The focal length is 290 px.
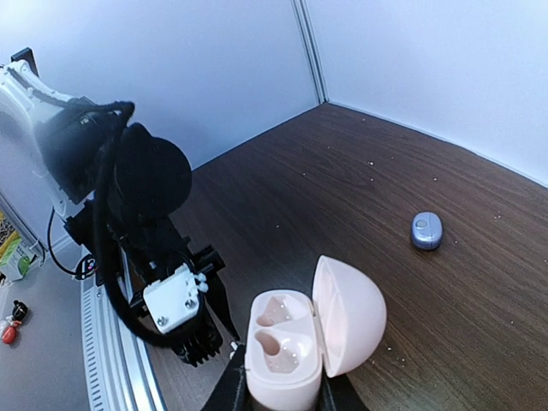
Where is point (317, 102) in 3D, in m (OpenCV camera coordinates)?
(0.134, -0.347, 0.948)

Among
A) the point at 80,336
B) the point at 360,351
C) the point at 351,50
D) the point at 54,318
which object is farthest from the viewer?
the point at 351,50

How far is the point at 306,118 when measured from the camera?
0.82m

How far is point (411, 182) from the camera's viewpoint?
1.631ft

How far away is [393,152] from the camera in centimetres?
58.2

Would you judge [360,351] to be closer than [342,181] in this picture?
Yes

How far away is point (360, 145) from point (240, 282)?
1.352ft

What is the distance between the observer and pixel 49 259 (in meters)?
0.63

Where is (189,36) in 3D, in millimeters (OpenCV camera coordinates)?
(-231, -436, 648)

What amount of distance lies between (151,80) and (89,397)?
70.3 centimetres

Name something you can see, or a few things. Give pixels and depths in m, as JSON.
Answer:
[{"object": "pink charging case", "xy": [295, 342], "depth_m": 0.076}, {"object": "little blue pod", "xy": [426, 230], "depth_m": 0.374}]

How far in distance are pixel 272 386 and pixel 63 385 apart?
0.52 m

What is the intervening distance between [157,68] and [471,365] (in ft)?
2.78

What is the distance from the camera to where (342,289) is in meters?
0.08

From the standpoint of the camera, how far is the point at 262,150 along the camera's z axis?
740mm

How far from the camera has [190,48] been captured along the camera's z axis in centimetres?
66.4

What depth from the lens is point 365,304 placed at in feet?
0.24

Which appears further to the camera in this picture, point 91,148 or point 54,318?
point 54,318
